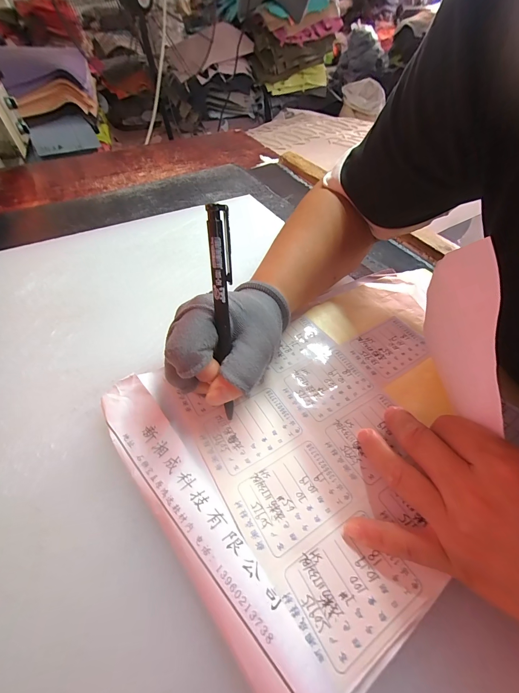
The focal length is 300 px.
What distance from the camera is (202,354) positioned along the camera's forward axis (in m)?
0.168

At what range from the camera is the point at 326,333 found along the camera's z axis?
0.265 metres

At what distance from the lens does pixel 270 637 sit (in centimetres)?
13.0

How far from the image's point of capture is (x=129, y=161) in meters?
0.651

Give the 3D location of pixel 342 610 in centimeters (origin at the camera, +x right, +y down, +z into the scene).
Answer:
(4.1, 12.9, 14.5)

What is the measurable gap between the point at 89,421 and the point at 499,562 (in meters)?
0.246

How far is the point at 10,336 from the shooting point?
0.277 m

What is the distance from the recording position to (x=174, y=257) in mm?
358

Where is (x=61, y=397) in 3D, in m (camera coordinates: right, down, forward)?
(-0.152, 0.039, 0.228)

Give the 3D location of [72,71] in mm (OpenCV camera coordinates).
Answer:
(-1230, -1806, 1945)

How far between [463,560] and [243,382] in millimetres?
137

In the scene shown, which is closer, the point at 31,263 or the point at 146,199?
the point at 31,263

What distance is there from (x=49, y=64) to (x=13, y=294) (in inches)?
100.14

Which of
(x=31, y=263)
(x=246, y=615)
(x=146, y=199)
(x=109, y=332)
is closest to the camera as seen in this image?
(x=246, y=615)

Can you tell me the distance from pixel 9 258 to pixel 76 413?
0.883 feet

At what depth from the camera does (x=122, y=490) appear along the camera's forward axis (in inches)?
7.30

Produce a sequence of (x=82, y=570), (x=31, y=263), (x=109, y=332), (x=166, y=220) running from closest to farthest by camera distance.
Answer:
(x=82, y=570)
(x=109, y=332)
(x=31, y=263)
(x=166, y=220)

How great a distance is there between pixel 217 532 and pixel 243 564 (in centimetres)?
2.0

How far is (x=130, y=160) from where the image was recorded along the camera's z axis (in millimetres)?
657

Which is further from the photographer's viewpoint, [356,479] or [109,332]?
[109,332]

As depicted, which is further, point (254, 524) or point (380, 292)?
point (380, 292)

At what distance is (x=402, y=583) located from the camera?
0.496ft
